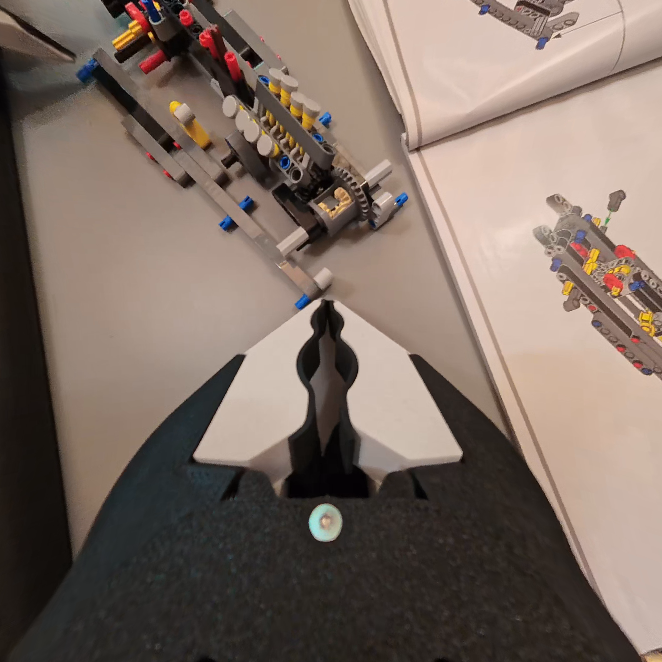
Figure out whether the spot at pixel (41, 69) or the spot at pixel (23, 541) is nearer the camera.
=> The spot at pixel (23, 541)
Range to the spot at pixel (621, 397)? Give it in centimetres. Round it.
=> Around 14 cm
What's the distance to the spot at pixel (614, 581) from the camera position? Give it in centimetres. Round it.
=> Around 13 cm
